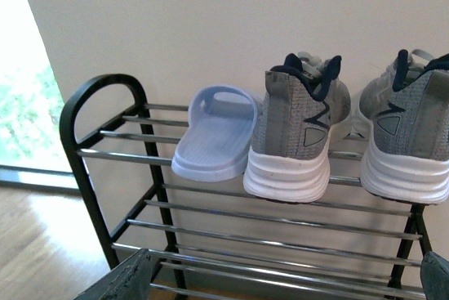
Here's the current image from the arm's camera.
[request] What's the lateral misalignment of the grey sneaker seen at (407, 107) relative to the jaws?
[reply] right: 114mm
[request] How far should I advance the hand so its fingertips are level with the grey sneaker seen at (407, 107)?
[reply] approximately 189mm
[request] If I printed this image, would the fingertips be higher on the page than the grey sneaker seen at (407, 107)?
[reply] no
